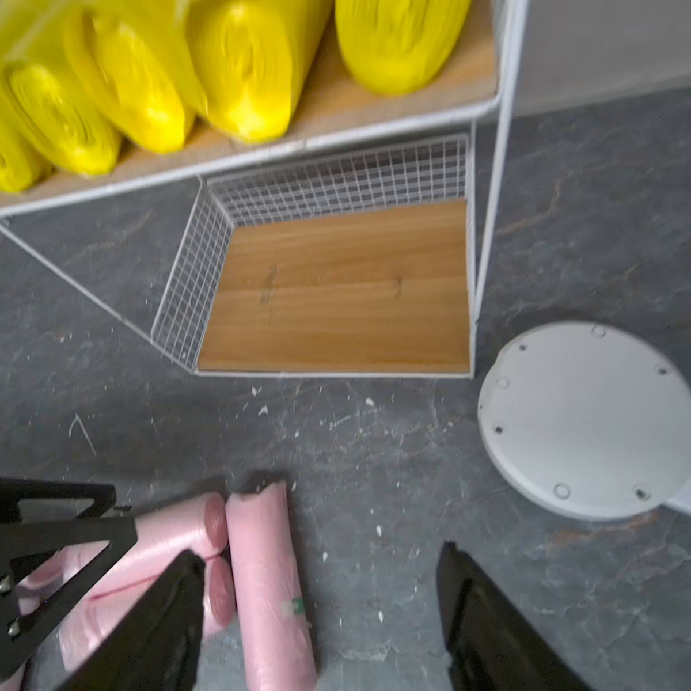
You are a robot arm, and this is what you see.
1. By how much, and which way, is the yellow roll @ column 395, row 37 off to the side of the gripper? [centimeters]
right by 2.4
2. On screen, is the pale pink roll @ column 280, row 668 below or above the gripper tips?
Below
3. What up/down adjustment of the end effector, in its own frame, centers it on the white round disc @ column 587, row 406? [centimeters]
down by 6.0
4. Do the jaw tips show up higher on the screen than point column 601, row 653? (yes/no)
Yes
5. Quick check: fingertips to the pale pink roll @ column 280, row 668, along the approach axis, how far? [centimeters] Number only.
7.9
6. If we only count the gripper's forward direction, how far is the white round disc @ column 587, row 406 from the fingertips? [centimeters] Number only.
15.2
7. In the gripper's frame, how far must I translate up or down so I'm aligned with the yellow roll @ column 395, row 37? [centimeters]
up by 12.0
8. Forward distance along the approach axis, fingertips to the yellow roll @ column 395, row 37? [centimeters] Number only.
11.5
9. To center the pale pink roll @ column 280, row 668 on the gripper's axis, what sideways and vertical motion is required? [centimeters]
left by 3.2; down by 20.7
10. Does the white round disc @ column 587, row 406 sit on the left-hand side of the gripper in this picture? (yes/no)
No
